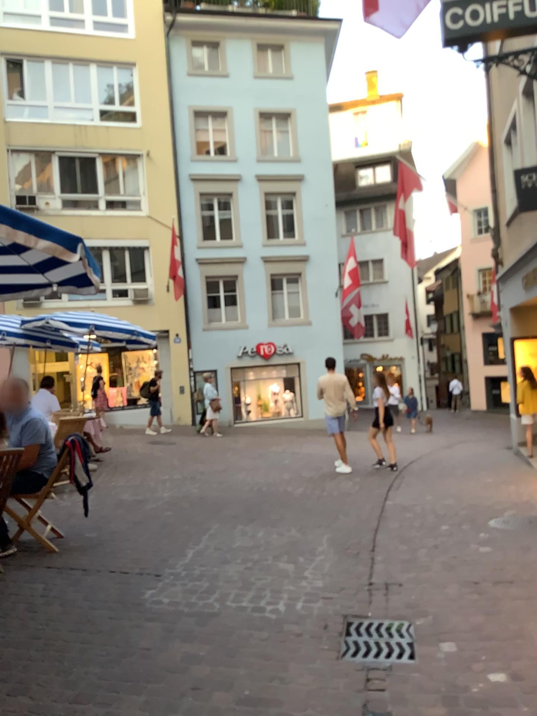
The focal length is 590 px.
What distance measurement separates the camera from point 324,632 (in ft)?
10.2

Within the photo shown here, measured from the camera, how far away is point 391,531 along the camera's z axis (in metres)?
4.79

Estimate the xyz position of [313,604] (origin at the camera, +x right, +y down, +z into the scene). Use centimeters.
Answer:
(27, 150, 348)

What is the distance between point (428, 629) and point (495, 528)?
1.80 m

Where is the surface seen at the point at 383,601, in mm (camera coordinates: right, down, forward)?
(689, 1492, 3496)

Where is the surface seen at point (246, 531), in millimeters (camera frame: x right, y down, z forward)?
(-176, 1505, 4887)

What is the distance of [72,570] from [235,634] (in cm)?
149

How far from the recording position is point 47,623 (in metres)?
3.21

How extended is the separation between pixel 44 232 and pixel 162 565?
251cm

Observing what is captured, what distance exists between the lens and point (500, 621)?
3125mm

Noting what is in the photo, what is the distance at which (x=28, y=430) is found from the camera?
4551 millimetres

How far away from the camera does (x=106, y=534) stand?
4855mm

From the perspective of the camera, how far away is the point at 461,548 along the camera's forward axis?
4.29 meters

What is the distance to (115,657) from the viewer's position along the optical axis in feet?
9.35

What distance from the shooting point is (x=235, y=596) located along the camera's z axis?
3.60 meters
